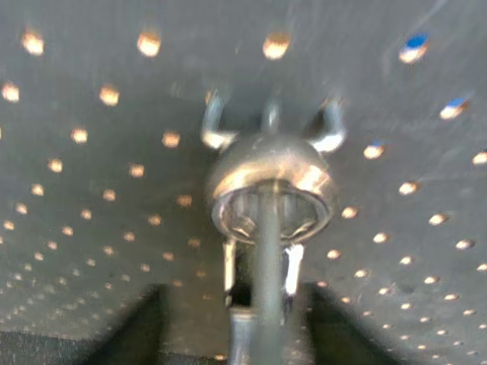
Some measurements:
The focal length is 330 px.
If the pegboard seen at (62, 152) were dragged vertically to the bottom of the photo, would the bottom-left quarter contain it? -> yes
Would the pegboard seen at (62, 152) appear on the left or right if this photo were shown unmirrored? -> left
For a loop over y counting up from 0 in top-left-origin pixel coordinates, which is reached first, the hook seen at (214, 127) or the wrench seen at (267, 198)? -> the hook
